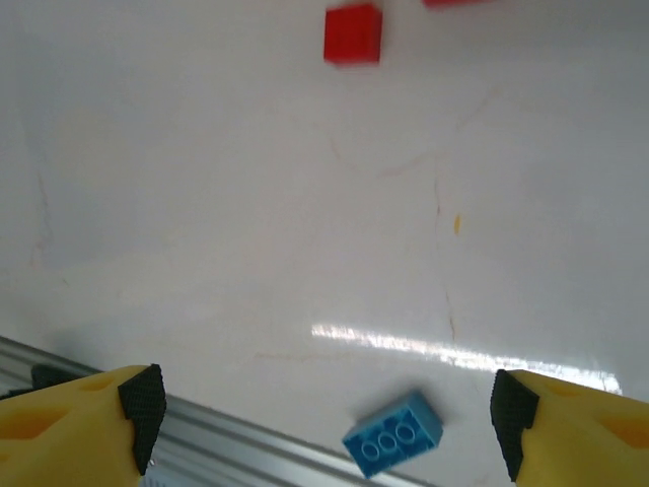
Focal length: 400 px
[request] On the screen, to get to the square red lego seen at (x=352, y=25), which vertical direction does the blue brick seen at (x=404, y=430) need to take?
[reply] Up.
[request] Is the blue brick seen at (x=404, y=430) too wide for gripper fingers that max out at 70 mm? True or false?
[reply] False.
